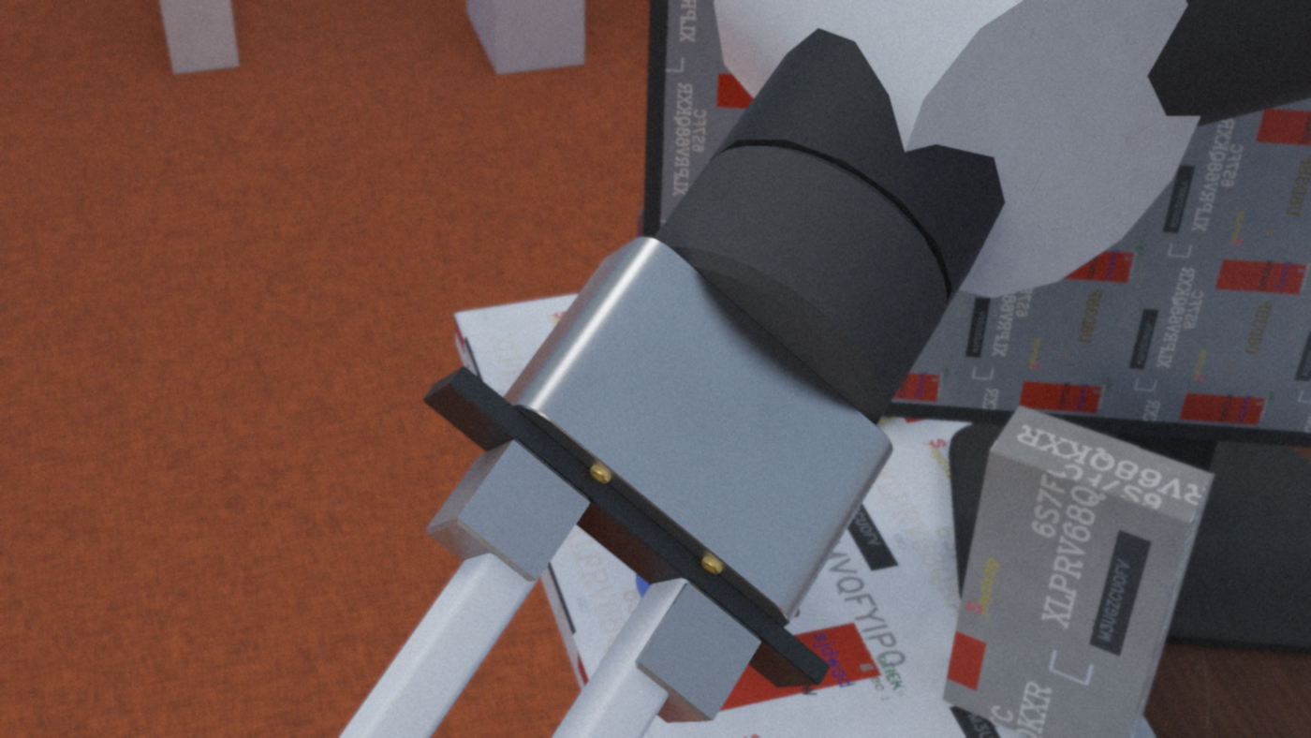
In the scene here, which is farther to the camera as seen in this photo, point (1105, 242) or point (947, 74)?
point (1105, 242)

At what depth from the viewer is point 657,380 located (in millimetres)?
402

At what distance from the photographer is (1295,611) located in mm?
955

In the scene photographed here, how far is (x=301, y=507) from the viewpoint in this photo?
2359 mm

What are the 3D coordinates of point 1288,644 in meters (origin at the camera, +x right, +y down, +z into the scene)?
(0.339, 0.148, 0.938)

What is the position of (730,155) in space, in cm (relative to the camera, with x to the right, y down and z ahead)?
(1.9, -5.2, 43.1)

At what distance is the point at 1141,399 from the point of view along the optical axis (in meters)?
0.946

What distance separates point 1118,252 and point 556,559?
1.146ft

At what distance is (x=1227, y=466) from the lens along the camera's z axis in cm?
104.9

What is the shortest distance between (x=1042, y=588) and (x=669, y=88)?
0.301 meters

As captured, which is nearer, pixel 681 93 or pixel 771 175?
pixel 771 175

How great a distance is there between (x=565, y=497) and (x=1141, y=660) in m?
0.514

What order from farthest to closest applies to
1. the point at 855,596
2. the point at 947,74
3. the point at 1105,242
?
the point at 855,596, the point at 1105,242, the point at 947,74

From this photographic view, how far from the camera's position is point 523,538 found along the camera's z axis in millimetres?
387

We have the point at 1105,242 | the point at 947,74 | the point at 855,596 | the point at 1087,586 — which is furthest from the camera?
the point at 855,596

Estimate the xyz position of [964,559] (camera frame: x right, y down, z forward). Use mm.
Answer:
(173, 107, 980)

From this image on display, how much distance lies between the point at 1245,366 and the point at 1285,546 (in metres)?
0.131

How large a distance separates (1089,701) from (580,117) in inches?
96.46

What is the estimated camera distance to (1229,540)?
0.998m

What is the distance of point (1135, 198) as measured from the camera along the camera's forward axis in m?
0.467

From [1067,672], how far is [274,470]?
1.721 meters

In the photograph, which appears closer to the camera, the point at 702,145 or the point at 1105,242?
the point at 1105,242

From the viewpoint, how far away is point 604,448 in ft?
1.289
